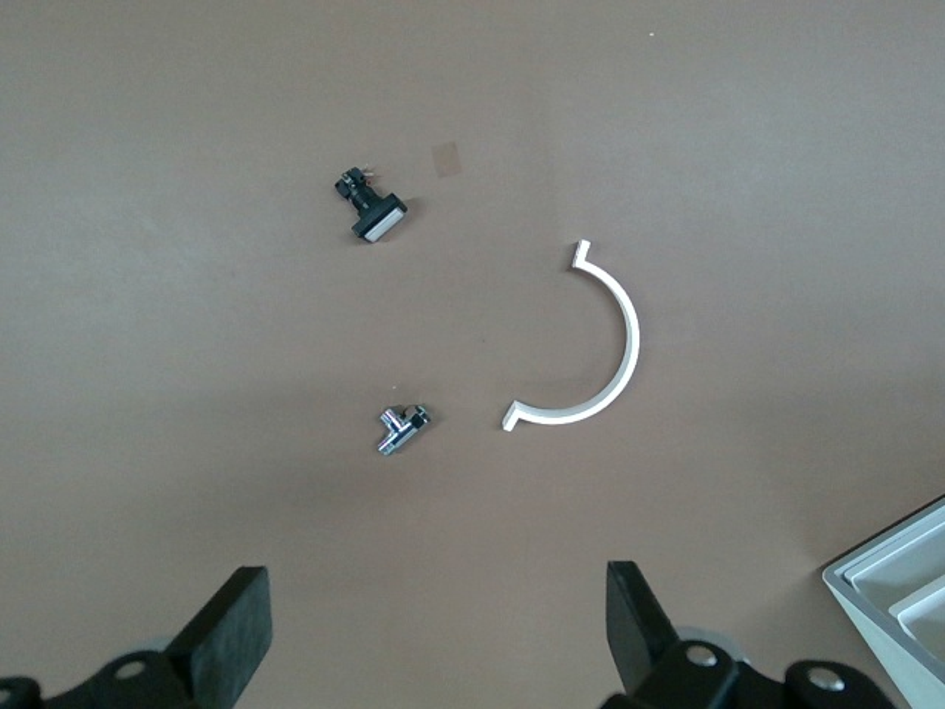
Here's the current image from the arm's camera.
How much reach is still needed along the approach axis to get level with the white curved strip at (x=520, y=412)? 39 cm
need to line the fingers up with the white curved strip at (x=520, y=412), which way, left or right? right
